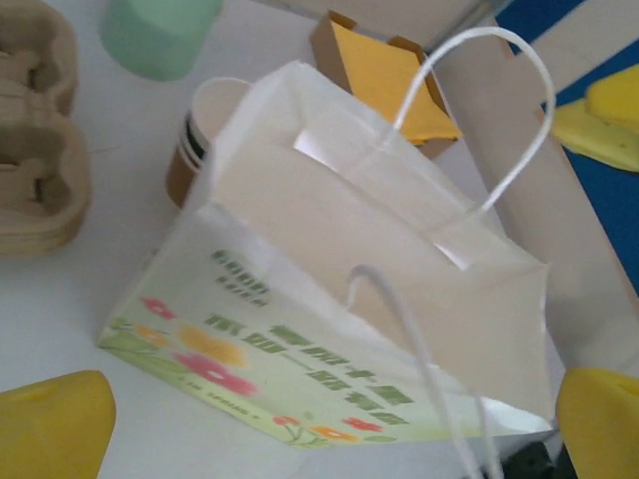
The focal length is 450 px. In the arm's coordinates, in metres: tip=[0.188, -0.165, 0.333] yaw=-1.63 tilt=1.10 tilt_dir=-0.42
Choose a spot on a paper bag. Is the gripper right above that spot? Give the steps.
Paper bag: at (355, 176)
Spot straight below the gripper: (86, 465)
Error right in the picture: about 0.084 m
Error up in the picture: about 0.155 m
Picture right, in the arm's axes = (cos(yaw), sin(yaw)) = (cos(-1.63), sin(-1.63)) = (-0.059, -0.998)
Picture up, in the arm's axes = (-sin(yaw), cos(yaw)) = (0.998, -0.059)
Move = error right * picture right + error up * picture up = 0.084 * (-0.059, -0.998) + 0.155 * (0.998, -0.059) = (0.150, -0.093) m
Target = tip + move = (0.188, -0.165) + (0.150, -0.093) = (0.338, -0.258) m
Length of the move = sqrt(0.150^2 + (-0.093)^2) = 0.176 m
Lined up (within 0.02 m)? 0.176 >= 0.02, so no
